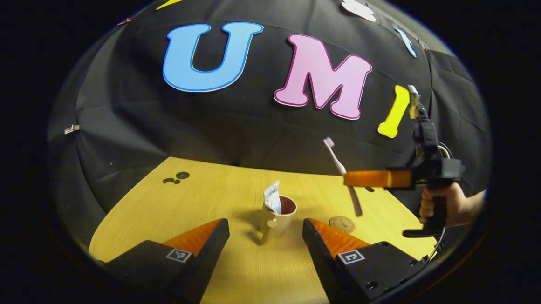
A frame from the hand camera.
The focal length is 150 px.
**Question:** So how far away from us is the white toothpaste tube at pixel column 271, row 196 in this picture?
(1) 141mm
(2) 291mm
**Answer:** 2

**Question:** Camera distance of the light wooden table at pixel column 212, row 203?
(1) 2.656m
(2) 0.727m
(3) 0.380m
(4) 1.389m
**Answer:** 3

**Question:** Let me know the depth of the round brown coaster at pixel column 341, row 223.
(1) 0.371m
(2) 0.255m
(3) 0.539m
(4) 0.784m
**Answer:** 1

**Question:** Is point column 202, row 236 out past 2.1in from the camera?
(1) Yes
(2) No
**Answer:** 1

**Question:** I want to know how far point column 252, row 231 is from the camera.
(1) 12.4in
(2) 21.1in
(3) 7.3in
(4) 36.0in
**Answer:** 1

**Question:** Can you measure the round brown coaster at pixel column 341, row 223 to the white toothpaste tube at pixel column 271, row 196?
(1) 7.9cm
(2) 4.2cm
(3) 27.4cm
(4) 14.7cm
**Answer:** 3

